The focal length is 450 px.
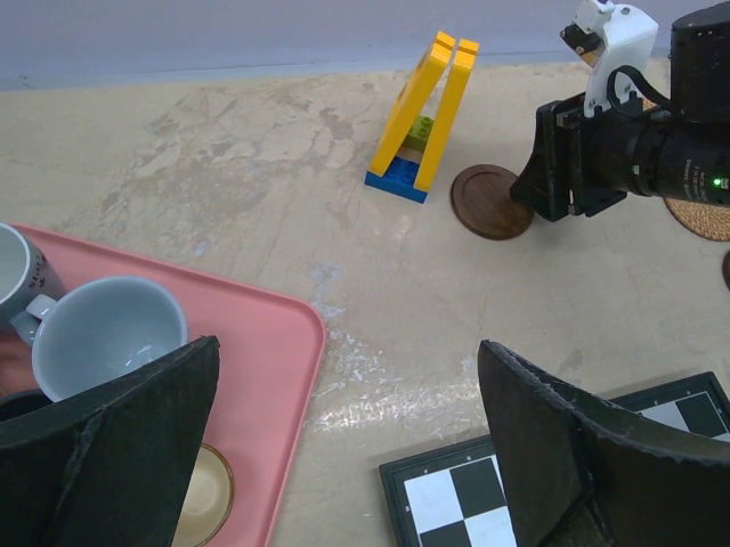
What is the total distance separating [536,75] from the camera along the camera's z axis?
1.831ft

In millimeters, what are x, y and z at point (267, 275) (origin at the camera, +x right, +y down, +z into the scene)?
(-94, -2, 401)

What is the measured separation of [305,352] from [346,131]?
0.246 metres

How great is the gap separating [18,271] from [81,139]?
19.9 cm

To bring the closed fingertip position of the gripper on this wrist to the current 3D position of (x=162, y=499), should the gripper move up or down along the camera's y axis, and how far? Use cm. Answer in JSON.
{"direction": "down", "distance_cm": 3.0}

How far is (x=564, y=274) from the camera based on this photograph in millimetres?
444

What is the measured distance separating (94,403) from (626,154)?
1.168ft

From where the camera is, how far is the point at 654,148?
0.306 metres

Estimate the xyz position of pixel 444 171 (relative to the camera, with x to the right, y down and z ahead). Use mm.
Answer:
(77, -113, 475)

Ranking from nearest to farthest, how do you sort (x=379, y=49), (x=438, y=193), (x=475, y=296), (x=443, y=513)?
(x=443, y=513)
(x=475, y=296)
(x=438, y=193)
(x=379, y=49)

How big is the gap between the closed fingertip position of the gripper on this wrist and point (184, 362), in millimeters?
51

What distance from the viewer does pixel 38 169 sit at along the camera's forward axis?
0.412 meters

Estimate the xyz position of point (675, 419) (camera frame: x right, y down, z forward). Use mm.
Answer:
(259, 122, 376)

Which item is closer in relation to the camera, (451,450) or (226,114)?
(451,450)

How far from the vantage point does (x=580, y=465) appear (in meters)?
0.078

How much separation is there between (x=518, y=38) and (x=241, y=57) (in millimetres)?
350

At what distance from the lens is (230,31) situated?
482 mm

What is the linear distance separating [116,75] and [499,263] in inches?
17.64

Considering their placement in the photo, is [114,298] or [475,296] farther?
[475,296]

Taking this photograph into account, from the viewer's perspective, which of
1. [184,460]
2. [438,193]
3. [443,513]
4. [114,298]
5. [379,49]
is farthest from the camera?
[379,49]

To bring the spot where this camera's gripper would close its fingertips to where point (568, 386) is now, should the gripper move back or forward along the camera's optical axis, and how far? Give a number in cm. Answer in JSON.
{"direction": "back", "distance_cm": 4.6}

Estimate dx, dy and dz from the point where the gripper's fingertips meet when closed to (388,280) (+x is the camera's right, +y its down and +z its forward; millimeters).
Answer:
(23, -21, 267)

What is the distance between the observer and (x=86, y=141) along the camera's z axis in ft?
1.414

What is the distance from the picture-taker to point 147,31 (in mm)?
458

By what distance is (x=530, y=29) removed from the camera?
0.563 m

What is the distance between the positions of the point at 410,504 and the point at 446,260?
8.55 inches

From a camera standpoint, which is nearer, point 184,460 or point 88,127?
point 184,460
